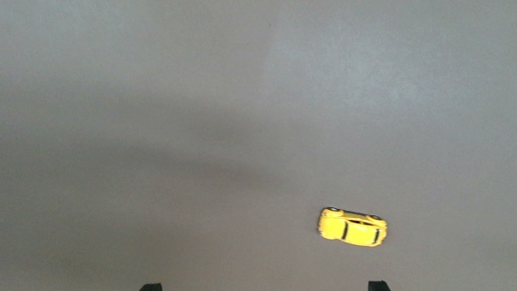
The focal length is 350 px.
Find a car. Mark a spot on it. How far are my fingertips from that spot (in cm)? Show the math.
Where the fingertips would meet: at (266, 286), depth ~ 16.4 cm
Car: at (348, 226), depth ~ 53.0 cm
Forward = object depth - fingertip depth = 53.0 - 16.4 = 36.6 cm
Right of the fingertips ~ 10.0 cm
Down from the fingertips ~ 4.1 cm
Straight-line distance = sqrt(forward**2 + right**2 + down**2) = sqrt(36.6**2 + 10.0**2 + 4.1**2) = 38.2 cm
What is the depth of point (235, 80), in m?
0.524
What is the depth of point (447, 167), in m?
0.542
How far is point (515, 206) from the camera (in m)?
0.552
